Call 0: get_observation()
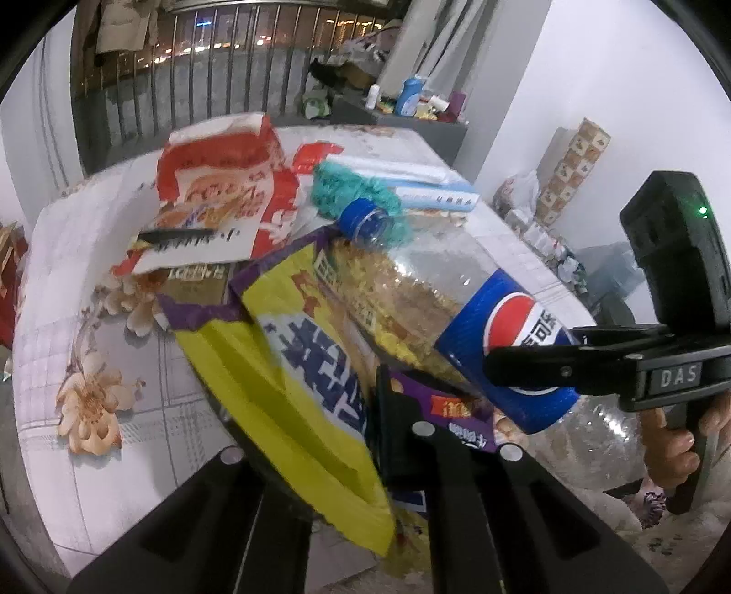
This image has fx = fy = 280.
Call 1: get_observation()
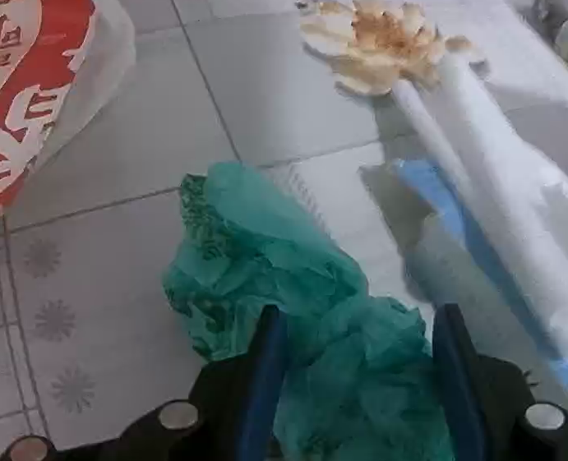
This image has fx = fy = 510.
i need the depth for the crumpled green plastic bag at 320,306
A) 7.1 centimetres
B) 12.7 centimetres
B

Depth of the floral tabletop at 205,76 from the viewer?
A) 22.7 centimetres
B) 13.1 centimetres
A

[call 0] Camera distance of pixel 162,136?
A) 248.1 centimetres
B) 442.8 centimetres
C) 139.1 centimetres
C

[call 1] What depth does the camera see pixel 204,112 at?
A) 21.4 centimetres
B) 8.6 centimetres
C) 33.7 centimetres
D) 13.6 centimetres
A

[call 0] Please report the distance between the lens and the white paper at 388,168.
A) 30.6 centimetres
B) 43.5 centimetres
A

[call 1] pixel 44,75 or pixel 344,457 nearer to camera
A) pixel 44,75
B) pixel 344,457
B

